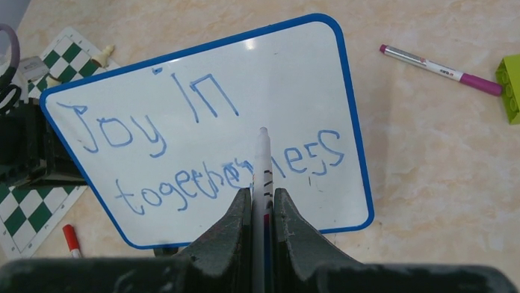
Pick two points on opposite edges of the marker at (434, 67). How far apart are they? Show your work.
Actual span ≈ 14.1 cm
Opposite edges: (379, 48), (501, 91)
Span in pixels = √((501 − 379)² + (91 − 48)²) = 129 px
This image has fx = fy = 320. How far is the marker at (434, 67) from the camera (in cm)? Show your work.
Depth = focal length × actual span ÷ span in pixels = 320 × 14.1 ÷ 129 = 35.0 cm
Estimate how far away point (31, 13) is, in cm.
71.6
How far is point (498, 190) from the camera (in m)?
0.316
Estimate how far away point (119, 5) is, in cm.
61.8
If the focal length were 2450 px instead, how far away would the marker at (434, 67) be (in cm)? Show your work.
Depth = focal length × actual span ÷ span in pixels = 2450 × 14.1 ÷ 129 = 267.8 cm
